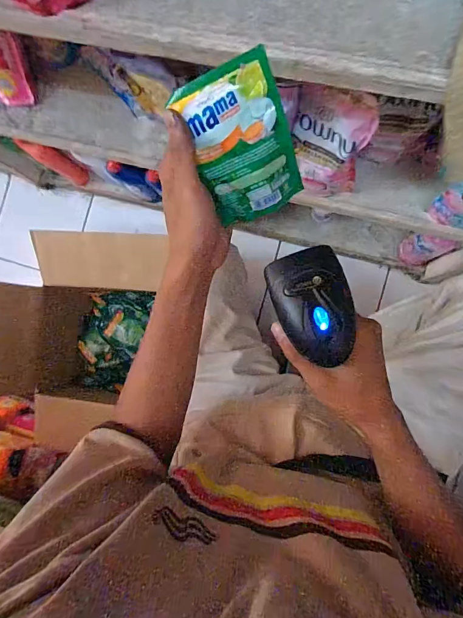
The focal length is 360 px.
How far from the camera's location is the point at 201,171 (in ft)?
1.01

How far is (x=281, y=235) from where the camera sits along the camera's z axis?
0.99 m

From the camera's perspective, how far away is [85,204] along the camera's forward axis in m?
1.15

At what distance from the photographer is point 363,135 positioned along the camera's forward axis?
457 mm

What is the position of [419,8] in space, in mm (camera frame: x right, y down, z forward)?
(158, -252, 300)

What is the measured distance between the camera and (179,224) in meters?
0.31

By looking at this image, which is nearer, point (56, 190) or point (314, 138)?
point (314, 138)

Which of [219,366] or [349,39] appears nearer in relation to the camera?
[349,39]

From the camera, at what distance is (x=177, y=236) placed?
31.3 cm

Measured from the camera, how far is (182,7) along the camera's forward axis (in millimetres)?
335

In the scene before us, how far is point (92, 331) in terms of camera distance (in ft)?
3.19

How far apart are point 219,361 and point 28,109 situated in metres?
0.68

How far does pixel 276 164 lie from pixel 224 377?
0.32 metres

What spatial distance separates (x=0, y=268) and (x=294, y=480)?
1.27 metres

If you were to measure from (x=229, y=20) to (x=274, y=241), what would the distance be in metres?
0.69

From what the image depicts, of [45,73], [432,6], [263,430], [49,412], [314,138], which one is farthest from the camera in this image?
[49,412]

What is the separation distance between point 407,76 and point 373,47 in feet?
0.13

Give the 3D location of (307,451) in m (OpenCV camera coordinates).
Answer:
(0.091, 0.169, 0.426)

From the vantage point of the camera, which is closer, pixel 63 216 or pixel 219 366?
pixel 219 366

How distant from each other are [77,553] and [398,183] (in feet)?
2.09

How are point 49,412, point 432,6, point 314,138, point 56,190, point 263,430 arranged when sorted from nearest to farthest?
1. point 432,6
2. point 263,430
3. point 314,138
4. point 49,412
5. point 56,190

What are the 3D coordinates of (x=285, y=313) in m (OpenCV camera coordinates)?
(0.043, 0.004, 0.289)

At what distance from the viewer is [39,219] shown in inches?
48.59
